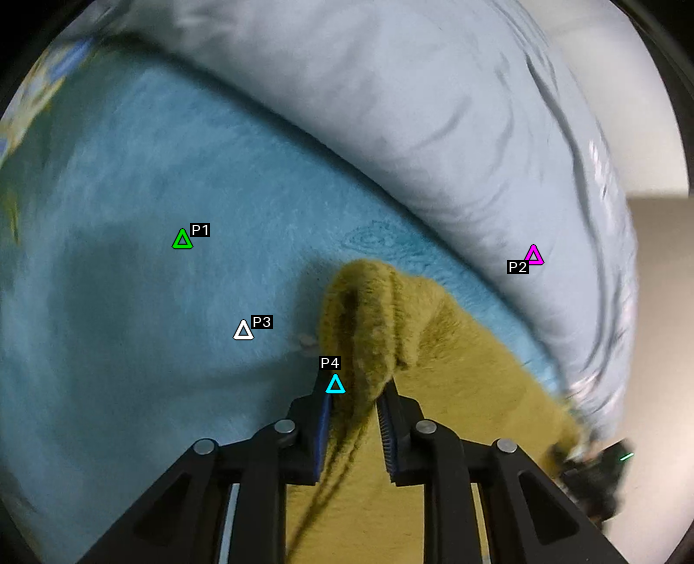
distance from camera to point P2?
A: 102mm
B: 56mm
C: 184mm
C
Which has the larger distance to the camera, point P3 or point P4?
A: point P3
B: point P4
A
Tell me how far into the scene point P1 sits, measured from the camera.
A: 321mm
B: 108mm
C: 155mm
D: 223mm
B
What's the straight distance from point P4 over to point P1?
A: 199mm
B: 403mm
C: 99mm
C
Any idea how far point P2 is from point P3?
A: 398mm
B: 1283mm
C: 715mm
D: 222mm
D
